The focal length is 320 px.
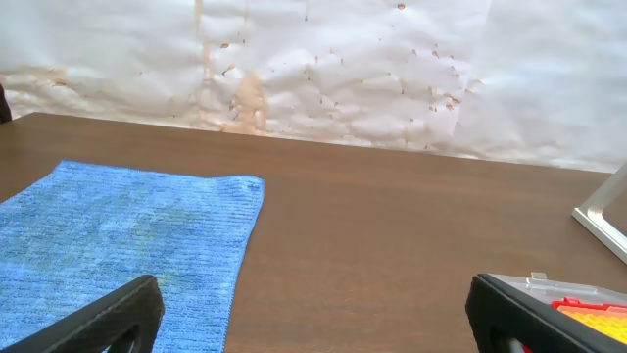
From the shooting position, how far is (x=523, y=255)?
0.381 meters

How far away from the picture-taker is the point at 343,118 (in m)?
0.595

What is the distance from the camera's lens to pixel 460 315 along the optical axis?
29.8 cm

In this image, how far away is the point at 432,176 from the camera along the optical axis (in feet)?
1.753

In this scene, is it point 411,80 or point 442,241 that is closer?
point 442,241

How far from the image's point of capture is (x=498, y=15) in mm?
509

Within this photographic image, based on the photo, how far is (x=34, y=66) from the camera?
576mm

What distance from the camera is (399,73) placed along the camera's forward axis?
554 millimetres

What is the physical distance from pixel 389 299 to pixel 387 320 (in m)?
0.024

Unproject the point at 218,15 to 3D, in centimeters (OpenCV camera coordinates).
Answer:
(-14.7, -27.1, 52.8)

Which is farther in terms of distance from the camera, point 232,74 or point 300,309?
point 232,74

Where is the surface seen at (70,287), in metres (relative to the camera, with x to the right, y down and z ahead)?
(-0.209, 0.097, 0.278)

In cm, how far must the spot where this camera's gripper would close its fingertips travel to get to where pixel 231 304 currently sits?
21.4

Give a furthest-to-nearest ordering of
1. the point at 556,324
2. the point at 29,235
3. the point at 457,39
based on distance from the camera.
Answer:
the point at 457,39
the point at 29,235
the point at 556,324

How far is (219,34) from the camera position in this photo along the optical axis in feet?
1.774

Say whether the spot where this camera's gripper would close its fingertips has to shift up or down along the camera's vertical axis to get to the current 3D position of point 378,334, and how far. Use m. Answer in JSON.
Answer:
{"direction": "down", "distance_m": 0.099}

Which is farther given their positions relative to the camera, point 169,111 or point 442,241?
point 169,111

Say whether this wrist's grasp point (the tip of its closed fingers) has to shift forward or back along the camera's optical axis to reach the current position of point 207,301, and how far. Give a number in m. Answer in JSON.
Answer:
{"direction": "forward", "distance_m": 0.185}

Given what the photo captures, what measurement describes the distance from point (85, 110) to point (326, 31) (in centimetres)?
48.1

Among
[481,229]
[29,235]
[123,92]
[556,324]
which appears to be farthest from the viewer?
[123,92]

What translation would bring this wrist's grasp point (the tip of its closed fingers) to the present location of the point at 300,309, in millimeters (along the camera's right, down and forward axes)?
(-6, 83, 190)

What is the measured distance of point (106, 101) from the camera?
59.9 cm

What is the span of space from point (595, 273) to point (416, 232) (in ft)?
0.668

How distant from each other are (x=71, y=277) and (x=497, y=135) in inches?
26.60

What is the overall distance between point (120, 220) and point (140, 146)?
0.207 meters

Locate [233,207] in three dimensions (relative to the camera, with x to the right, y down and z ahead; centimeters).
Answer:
(-9.3, 3.8, 40.3)

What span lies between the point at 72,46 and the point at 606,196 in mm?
878
